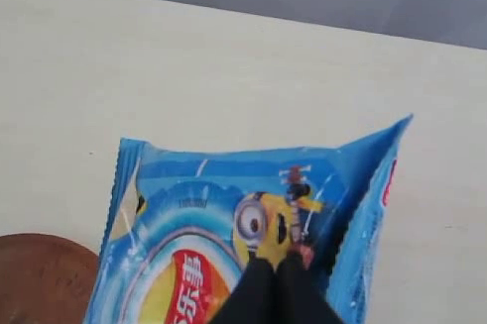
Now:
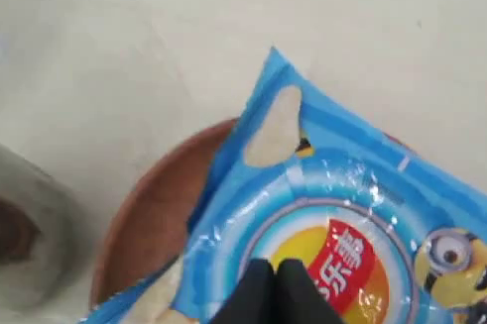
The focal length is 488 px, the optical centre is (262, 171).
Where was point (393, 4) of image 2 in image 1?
[72, 141]
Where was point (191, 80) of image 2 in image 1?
out of view
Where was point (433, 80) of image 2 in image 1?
[98, 186]
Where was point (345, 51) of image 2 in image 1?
[40, 175]
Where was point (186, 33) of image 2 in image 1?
out of view
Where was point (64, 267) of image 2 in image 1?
out of view
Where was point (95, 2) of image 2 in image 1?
out of view
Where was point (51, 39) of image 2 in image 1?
out of view
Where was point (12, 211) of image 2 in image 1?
out of view
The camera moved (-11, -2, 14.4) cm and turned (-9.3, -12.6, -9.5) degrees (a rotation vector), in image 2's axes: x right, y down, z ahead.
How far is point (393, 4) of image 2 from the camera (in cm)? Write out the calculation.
In image 1: (72, 141)
Lens distortion: small
Corrected for the turn = (72, 141) rotated by (9.3, 12.6, 9.5) degrees = (198, 42)
Shift in x = 198 - 393 = -195 px
Pixels from centre = 198 - 262 = -64 px
Depth = (focal length * move right - pixels from centre * move ahead) / shift = (488 * (-11) - (-64) * 14.4) / (-195) = (-5368 - (-921.6)) / (-195) = -4446.4 / (-195) = 22.8 cm
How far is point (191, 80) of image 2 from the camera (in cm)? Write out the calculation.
In image 1: out of view, so can't triangulate
Depth: about 22.7 cm
